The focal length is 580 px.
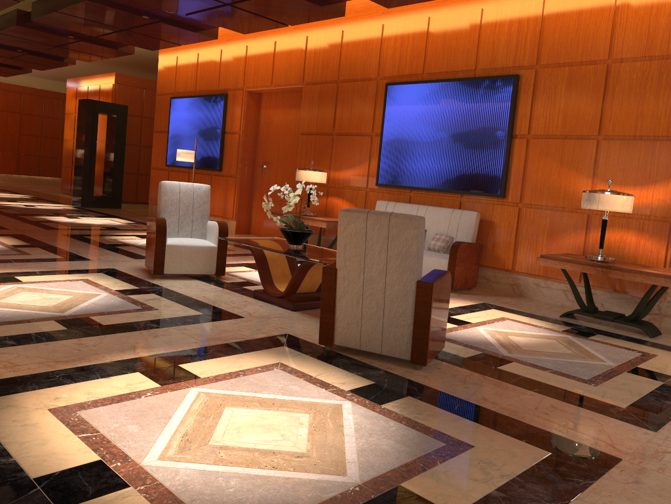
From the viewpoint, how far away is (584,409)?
3.22m

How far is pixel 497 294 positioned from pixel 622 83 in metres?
2.65

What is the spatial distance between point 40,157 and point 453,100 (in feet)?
69.2

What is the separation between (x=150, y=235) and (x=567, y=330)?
4152mm

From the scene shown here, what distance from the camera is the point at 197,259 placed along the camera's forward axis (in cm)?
592

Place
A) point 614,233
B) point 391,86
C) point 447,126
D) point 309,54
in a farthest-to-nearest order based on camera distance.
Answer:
point 309,54, point 391,86, point 447,126, point 614,233

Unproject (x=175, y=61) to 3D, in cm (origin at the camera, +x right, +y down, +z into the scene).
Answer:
(-335, -351, 1219)

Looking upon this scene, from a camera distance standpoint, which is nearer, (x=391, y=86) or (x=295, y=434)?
(x=295, y=434)

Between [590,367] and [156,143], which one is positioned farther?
[156,143]

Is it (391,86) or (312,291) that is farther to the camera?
(391,86)

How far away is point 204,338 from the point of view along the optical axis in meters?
3.87

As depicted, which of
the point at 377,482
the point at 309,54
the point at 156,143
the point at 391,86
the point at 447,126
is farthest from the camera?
the point at 156,143

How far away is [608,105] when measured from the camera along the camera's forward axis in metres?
6.14

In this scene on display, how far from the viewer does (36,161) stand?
2346 centimetres

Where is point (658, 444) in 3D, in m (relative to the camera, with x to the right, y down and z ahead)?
(1.57, 1.05, 2.82)

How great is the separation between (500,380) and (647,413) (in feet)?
2.64

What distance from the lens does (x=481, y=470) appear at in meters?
2.38

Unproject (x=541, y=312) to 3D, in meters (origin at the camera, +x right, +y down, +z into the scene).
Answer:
(2.11, 0.86, 5.94)

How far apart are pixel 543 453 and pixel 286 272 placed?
3.27 m

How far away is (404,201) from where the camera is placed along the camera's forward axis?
7990 mm

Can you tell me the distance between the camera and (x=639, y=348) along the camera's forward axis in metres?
4.77

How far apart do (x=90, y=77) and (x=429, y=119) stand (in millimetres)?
12604

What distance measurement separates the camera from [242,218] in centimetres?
1083
